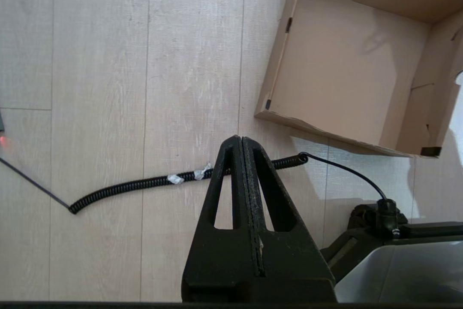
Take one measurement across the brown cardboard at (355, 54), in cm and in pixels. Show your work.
Real size ≈ 34.6 cm
Edges: (277, 32), (454, 82)
Apparent size = √((454 - 277)² + (82 - 32)²) = 184 px
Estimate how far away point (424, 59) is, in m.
0.604
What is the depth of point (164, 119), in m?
0.611
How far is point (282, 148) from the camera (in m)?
0.620
